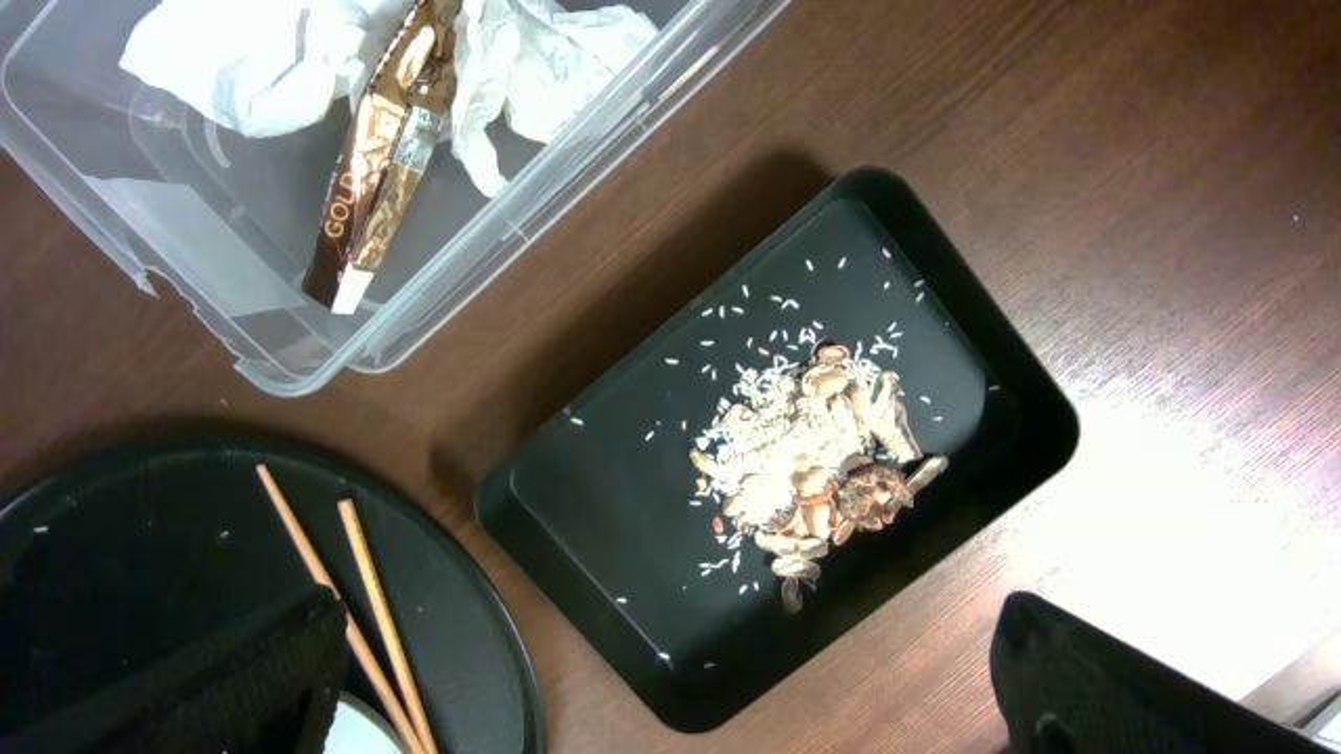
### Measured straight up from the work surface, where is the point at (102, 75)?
6.1 centimetres

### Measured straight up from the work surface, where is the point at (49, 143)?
10.0 centimetres

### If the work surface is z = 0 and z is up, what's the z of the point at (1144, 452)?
0.0 centimetres

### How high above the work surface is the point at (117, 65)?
5.8 centimetres

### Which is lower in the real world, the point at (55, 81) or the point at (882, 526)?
The point at (882, 526)

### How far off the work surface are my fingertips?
28.6 centimetres

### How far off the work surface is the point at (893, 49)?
0.0 centimetres

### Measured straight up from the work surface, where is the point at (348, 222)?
4.1 centimetres

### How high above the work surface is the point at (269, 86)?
3.7 centimetres

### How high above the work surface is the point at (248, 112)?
3.5 centimetres

